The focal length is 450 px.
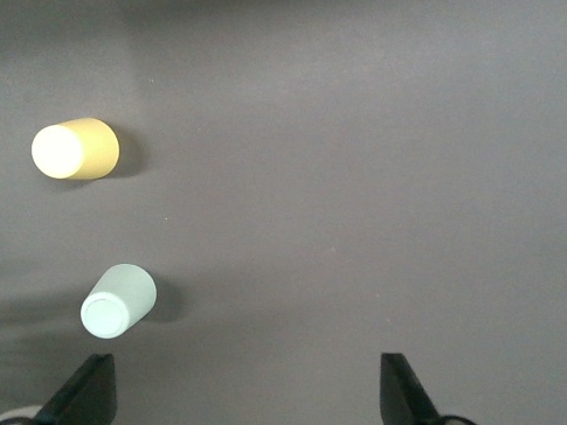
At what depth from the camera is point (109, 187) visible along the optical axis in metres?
0.564

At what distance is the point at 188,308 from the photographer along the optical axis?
0.597 metres

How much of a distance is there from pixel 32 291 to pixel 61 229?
0.096 m

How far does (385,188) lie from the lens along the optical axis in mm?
576

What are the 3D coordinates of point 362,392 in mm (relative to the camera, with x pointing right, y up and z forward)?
(109, -249, 627)

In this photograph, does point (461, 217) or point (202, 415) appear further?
point (202, 415)

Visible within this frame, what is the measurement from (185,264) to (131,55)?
10.54 inches

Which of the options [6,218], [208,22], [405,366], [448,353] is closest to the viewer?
[405,366]

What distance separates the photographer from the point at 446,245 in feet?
1.943

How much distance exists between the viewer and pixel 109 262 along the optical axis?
0.582 metres

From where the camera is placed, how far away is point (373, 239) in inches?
23.14

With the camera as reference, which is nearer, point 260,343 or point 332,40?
point 332,40

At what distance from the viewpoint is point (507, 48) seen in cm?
55.0

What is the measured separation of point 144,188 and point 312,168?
8.41 inches

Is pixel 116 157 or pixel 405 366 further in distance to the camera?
pixel 116 157

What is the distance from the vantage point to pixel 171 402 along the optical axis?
2.037ft

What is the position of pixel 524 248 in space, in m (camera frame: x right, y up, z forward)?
(0.313, -0.046, 0.596)

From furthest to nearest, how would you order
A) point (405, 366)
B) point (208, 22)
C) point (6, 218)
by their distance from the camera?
point (6, 218), point (208, 22), point (405, 366)

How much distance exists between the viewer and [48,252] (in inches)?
22.73

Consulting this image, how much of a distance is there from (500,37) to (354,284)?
13.84 inches

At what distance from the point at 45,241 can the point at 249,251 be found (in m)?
0.266

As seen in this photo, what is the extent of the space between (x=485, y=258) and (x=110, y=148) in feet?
1.623

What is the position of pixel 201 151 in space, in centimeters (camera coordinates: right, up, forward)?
(-10.2, 7.6, 56.0)
